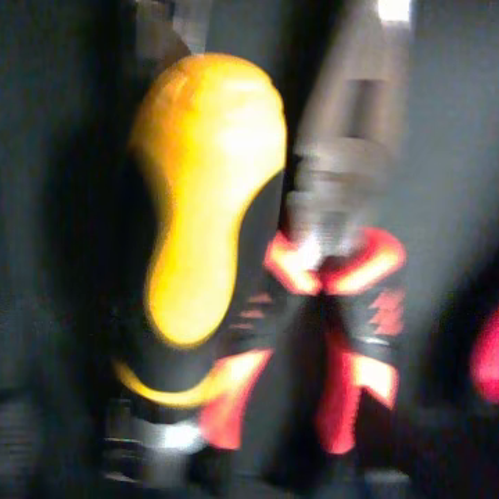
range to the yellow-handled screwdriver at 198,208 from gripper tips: 1.7 inches.
